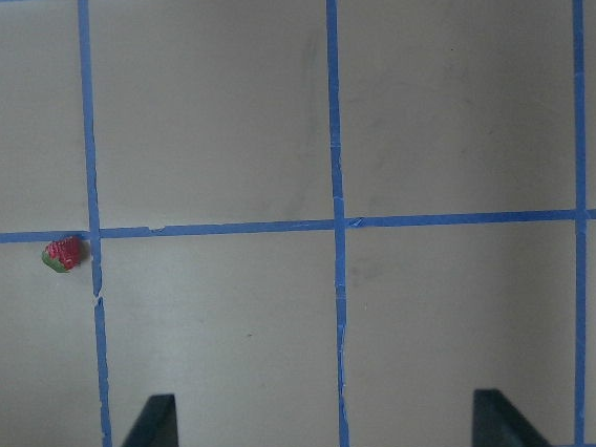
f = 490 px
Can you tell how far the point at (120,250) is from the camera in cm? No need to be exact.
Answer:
48
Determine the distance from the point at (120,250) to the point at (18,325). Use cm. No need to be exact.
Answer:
13
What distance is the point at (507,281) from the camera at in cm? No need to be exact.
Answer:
49
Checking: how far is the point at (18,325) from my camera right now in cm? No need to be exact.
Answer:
48
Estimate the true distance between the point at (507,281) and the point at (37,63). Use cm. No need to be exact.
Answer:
51
